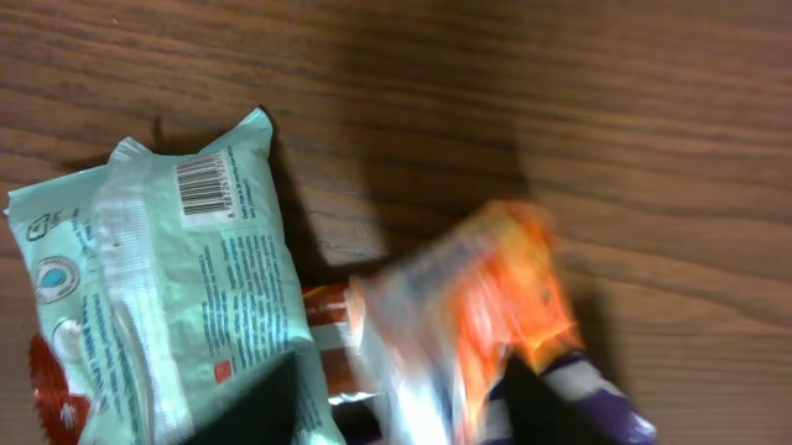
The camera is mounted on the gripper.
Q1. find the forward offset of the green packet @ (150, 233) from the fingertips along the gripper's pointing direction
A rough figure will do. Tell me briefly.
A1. 0.03 m or so.

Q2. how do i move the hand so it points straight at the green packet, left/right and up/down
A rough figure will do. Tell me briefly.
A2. Shift it 0.07 m left and 0.02 m up.

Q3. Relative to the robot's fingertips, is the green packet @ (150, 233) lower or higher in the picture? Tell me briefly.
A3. The green packet @ (150, 233) is higher in the picture.

